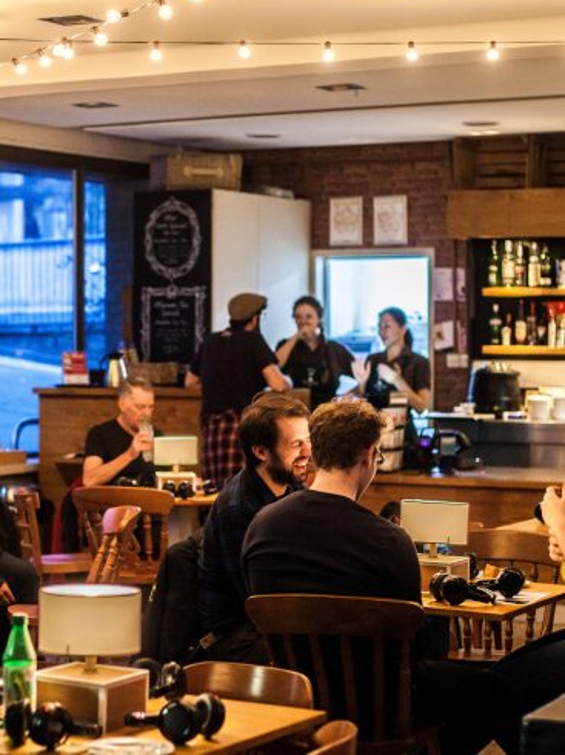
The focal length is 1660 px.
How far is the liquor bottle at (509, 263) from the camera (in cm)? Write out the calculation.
Edge pixels: (508, 239), (508, 287)
Physical size ~ 35.2 cm
Size in the image = 287 - 239 = 48 px
Distance from the camera = focal length * physical size / size in the image = 1660 * 35.2 / 48 = 1217.3 cm
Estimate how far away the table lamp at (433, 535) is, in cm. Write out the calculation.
Edge pixels: (426, 500), (426, 590)
Physical size ~ 30.9 cm
Size in the image = 590 - 500 = 90 px
Distance from the camera = focal length * physical size / size in the image = 1660 * 30.9 / 90 = 569.9 cm
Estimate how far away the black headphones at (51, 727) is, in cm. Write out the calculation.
Edge pixels: (3, 726), (100, 730)
Physical size ~ 20.8 cm
Size in the image = sqrt((100 - 3)**2 + (730 - 726)**2) = 97 px
Distance from the camera = focal length * physical size / size in the image = 1660 * 20.8 / 97 = 356.0 cm
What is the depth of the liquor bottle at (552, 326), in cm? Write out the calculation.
Edge pixels: (551, 304), (551, 348)
Physical size ~ 32.3 cm
Size in the image = 348 - 304 = 44 px
Distance from the camera = focal length * physical size / size in the image = 1660 * 32.3 / 44 = 1218.6 cm
